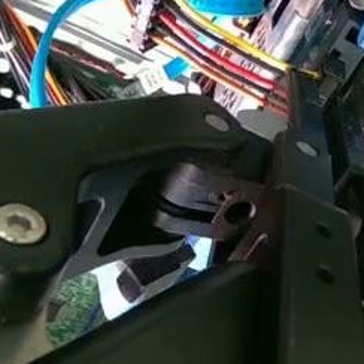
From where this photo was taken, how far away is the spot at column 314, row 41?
Approx. 153 millimetres.
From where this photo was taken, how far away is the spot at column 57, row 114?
Approx. 95 millimetres.
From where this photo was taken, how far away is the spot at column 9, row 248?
Approx. 73 millimetres.
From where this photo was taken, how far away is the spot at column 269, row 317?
Approx. 76 millimetres.
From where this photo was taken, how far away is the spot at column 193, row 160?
Approx. 108 millimetres.
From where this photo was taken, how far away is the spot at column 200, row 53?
Approx. 147 millimetres.
